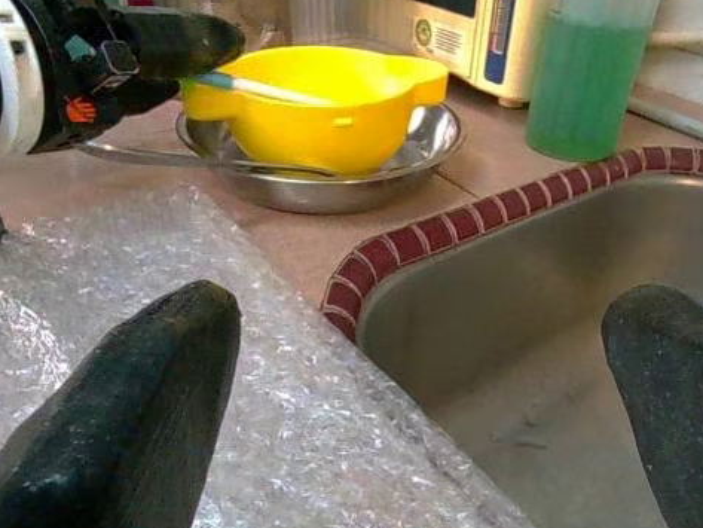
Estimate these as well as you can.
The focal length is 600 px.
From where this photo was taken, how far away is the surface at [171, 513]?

I'd say 7.1 cm.

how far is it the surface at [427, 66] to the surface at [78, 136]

It comes to 19.4 cm.

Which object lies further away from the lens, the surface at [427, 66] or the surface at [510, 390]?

That's the surface at [510, 390].

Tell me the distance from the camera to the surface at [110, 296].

Roughly 22.7 cm.

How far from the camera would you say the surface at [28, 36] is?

Depth: 22.1 cm.

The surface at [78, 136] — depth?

About 24.3 cm from the camera.

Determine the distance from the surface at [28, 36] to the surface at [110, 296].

Looks like 9.8 cm.

